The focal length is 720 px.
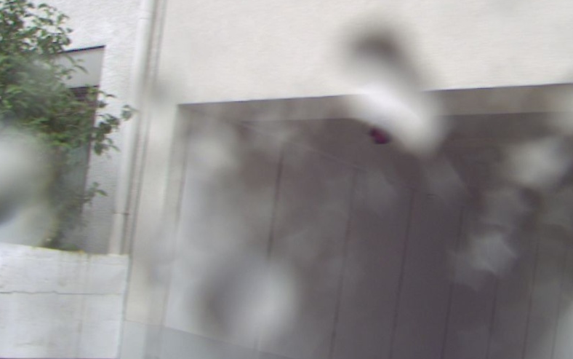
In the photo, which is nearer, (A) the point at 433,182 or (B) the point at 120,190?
(B) the point at 120,190

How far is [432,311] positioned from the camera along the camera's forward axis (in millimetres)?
9489

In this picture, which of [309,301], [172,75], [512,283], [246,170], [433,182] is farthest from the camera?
[512,283]

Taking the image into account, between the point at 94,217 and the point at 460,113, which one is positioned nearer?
the point at 460,113

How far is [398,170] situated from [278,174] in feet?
6.07

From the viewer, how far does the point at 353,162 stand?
784 cm

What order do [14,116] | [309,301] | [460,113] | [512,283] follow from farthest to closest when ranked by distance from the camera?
[512,283] > [309,301] > [14,116] > [460,113]

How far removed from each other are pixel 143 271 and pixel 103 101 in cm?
171

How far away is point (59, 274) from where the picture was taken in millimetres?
5890

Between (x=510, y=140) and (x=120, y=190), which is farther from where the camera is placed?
(x=510, y=140)

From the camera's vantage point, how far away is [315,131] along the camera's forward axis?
7.41 meters

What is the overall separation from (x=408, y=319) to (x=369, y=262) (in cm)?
117

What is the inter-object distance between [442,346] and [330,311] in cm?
261

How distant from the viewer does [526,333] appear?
462 inches

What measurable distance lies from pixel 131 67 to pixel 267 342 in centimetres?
283

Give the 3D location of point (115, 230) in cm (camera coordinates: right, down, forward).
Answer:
(-149, 44, 645)

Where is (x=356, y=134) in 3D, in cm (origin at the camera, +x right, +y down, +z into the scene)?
(77, -46, 787)

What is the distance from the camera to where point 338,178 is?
7.97 meters

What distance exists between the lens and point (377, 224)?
851 cm

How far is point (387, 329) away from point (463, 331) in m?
1.93

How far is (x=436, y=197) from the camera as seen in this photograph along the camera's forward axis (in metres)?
9.28

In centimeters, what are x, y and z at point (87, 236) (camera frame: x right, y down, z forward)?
(-186, 52, 693)

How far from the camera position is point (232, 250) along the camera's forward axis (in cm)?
681
